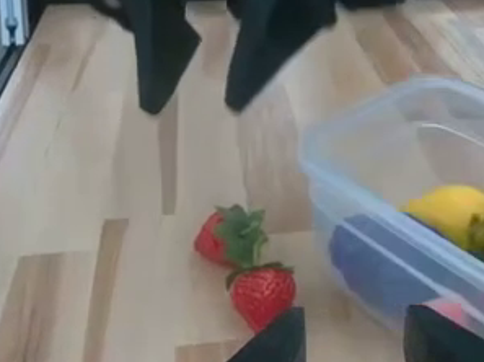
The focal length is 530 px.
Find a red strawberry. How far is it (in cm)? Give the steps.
Pixel: (263, 289)
Opposite edges: (236, 310), (287, 269)
Apparent size = √((287 − 236)² + (310 − 269)²) = 65 px
Physical size ≈ 3.2 cm
Distance = focal length × physical size / apparent size = 530 × 3.2 / 65 = 26.1 cm
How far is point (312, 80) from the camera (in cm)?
47.4
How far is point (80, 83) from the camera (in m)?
0.452
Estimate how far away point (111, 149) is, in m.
0.381
